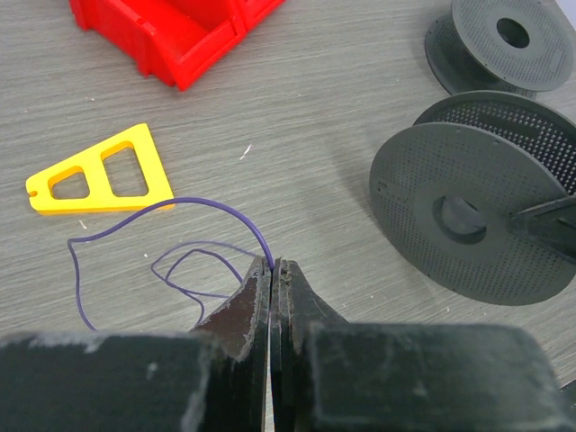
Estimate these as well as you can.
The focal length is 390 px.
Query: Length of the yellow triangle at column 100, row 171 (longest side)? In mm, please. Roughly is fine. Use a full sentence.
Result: Lengthwise, the yellow triangle at column 100, row 171 comes in at around 125 mm.
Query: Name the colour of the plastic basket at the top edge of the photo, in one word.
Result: Red
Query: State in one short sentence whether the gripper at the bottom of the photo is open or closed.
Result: The gripper is closed.
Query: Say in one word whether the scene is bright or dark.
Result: Bright
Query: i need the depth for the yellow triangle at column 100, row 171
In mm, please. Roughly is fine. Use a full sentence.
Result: The range from the camera to the yellow triangle at column 100, row 171 is 382 mm.
